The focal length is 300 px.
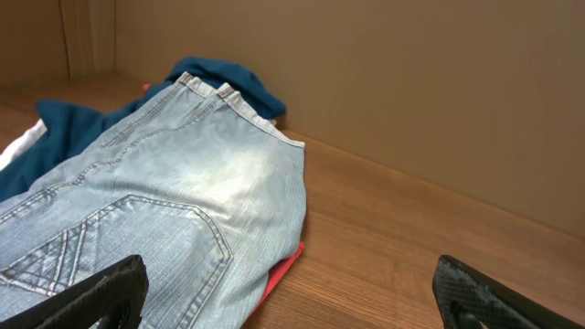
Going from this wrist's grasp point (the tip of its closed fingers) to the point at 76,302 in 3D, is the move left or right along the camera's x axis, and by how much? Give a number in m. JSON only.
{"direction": "left", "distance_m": 0.047}

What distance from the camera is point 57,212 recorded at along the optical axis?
24.2 centimetres

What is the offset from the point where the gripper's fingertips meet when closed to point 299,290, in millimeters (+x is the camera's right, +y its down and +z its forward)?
(7, 93, 204)

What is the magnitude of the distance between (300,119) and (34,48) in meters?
0.49

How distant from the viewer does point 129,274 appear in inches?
3.34

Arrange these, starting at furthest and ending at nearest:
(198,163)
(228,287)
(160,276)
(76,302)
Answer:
(198,163) → (228,287) → (160,276) → (76,302)

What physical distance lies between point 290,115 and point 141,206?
0.41 meters

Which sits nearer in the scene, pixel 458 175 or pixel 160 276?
pixel 160 276

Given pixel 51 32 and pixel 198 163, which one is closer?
pixel 198 163

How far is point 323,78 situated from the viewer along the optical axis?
22.39 inches

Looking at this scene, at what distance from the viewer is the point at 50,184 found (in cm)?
27.0

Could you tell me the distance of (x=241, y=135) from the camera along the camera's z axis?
504mm

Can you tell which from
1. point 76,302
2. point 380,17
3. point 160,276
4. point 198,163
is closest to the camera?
point 76,302

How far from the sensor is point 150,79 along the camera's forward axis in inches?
26.33

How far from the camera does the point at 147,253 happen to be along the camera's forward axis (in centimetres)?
22.8

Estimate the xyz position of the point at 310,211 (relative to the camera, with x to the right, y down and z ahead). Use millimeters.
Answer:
(24, 65, 419)

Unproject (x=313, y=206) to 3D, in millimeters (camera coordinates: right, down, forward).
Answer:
(30, 60, 430)

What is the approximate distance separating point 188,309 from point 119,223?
9.2 centimetres

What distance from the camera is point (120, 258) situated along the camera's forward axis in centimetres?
22.0

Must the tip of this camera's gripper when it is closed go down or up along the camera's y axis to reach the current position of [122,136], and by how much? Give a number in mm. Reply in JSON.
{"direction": "up", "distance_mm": 70}

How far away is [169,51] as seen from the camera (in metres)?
0.63

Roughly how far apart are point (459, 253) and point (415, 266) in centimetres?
9.9

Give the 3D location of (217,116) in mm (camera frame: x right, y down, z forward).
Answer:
(-128, -82, 499)

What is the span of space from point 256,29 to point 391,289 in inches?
19.32

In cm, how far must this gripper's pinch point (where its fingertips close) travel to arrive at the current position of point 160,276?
16.3

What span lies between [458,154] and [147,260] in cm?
56.2
